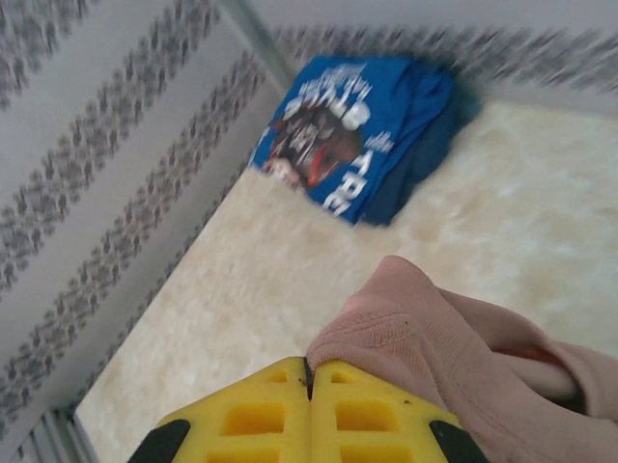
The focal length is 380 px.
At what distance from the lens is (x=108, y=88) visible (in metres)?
0.532

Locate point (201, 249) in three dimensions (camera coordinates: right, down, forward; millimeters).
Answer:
(-180, 23, 634)

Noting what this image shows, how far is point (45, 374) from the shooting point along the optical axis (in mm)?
616

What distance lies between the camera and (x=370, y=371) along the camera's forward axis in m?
0.090

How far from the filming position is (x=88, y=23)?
0.489 meters

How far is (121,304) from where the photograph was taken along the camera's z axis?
666mm

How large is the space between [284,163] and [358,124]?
111 mm

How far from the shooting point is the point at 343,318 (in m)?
0.101

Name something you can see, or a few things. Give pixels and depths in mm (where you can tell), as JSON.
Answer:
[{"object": "blue t-shirt", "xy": [362, 125], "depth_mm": 470}, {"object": "pink t-shirt", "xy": [435, 338]}]

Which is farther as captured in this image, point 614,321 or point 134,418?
point 134,418

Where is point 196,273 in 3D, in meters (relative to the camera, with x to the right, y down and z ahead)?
(-0.182, 0.061, 0.615)

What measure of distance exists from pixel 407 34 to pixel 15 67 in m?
0.483

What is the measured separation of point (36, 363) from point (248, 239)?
39.4cm

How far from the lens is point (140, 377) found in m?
0.571

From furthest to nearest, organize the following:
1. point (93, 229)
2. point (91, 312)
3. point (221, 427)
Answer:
point (91, 312)
point (93, 229)
point (221, 427)

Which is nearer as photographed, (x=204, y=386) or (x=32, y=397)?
(x=204, y=386)

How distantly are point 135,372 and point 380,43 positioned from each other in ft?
1.981

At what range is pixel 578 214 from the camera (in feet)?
1.252
